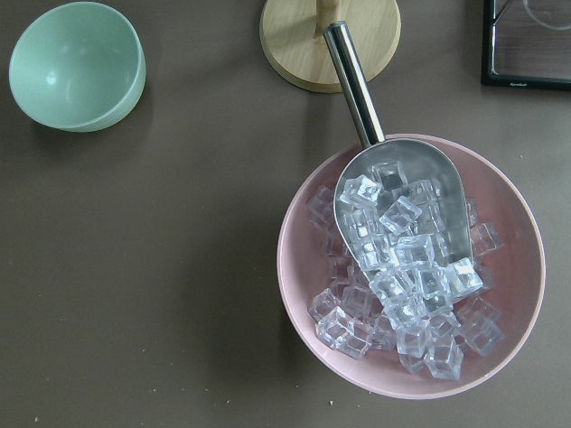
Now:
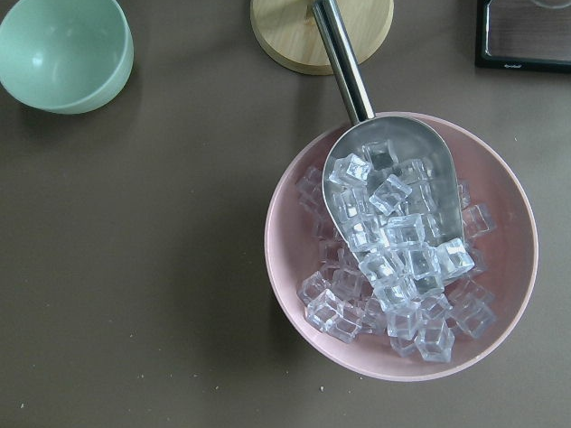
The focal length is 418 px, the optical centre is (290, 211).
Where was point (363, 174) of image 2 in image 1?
[373, 195]
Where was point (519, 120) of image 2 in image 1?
[525, 137]
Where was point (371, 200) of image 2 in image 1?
[381, 220]
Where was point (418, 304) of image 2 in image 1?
[427, 322]
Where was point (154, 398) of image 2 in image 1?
[166, 412]
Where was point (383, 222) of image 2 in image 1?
[393, 242]
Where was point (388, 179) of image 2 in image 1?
[398, 200]
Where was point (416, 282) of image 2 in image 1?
[426, 300]
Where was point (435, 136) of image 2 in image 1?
[443, 158]
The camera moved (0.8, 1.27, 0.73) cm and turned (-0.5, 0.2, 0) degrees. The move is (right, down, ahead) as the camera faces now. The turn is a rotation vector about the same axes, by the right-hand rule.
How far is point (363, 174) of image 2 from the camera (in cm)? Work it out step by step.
Same point in image 1: (373, 195)
Lens distortion: small
Without the rotation = (373, 195) rotated by (0.5, -0.2, 0) degrees = (372, 191)
Disparity in y = 191 - 174 = 17 px
Pixels from centre = 191 - 211 = -20 px
Depth = (focal length * move down - pixels from centre * move ahead) / disparity = (418 * 1.27 - (-20) * 0.73) / 17 = (530.86 - (-14.6)) / 17 = 545.46 / 17 = 32.1 cm
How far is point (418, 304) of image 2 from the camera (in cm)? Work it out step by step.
Same point in image 1: (427, 322)
Lens distortion: small
Without the rotation = (427, 322) rotated by (0.5, -0.2, 0) degrees = (425, 318)
Disparity in y = 318 - 304 = 14 px
Pixels from centre = 318 - 211 = 107 px
Depth = (focal length * move down - pixels from centre * move ahead) / disparity = (418 * 1.27 - 107 * 0.73) / 14 = (530.86 - 78.11) / 14 = 452.75 / 14 = 32.3 cm
